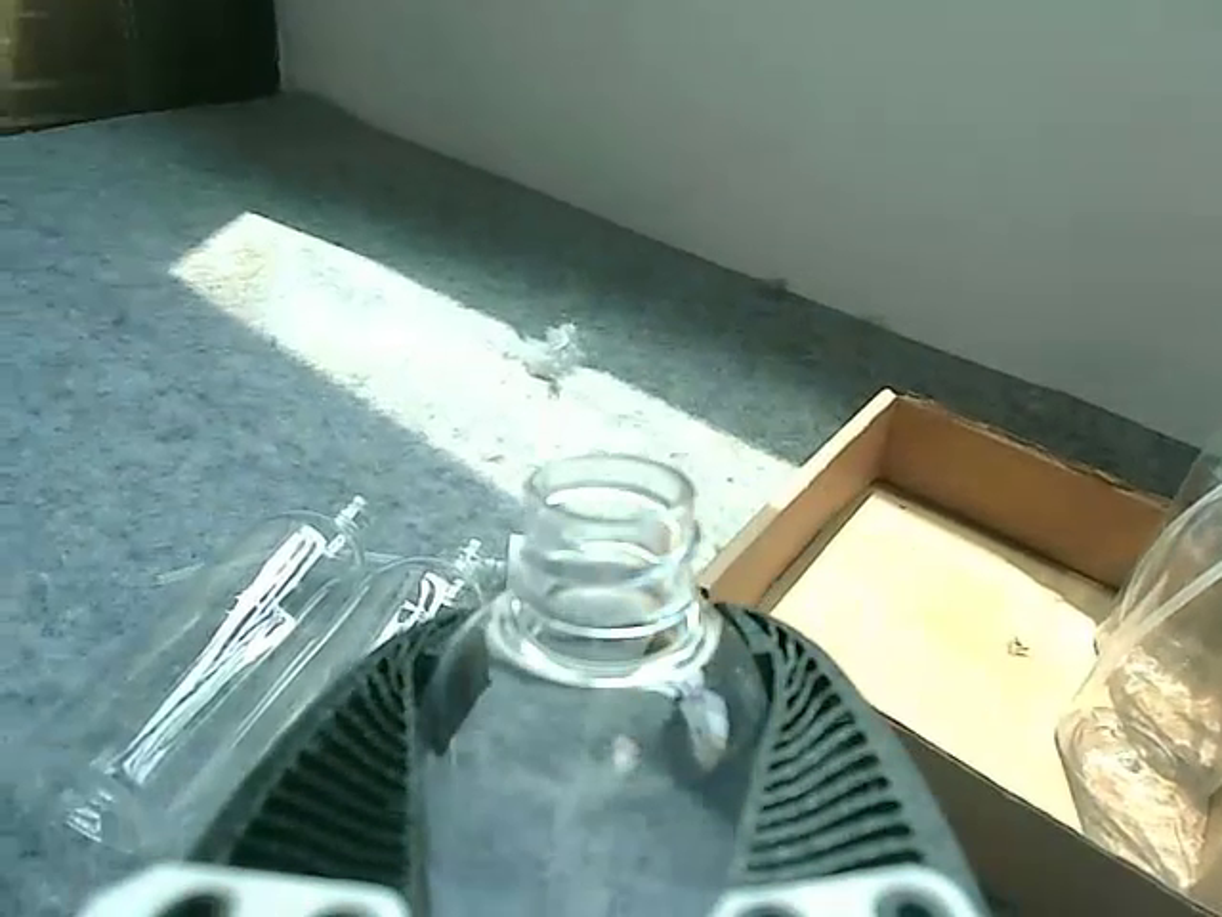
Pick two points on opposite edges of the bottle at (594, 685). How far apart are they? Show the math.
Real span: about 4.0 cm
Edges: (428, 685), (762, 685)
Span in pixels = 762 - 428 = 334 px
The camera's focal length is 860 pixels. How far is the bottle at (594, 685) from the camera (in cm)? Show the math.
Depth = focal length * real span / span in pixels = 860 * 4.0 / 334 = 10.3 cm
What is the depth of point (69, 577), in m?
0.268
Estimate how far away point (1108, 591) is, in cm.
31.6
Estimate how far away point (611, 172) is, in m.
0.538
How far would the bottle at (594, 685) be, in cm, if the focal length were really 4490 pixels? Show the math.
Depth = focal length * real span / span in pixels = 4490 * 4.0 / 334 = 53.8 cm
